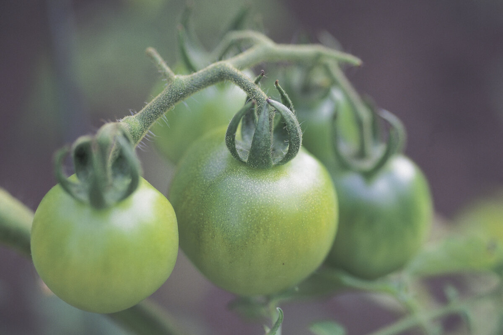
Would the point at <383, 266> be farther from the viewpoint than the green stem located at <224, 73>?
yep
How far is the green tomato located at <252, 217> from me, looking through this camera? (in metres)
Depth: 0.143 m.
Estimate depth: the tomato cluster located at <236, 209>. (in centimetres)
It's 14.3 cm away.
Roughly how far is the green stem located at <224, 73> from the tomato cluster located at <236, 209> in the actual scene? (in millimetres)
Roughly 29 mm.
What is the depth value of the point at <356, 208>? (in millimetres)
About 186 mm from the camera.
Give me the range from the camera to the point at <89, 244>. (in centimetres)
I'd estimate 12.8 cm.
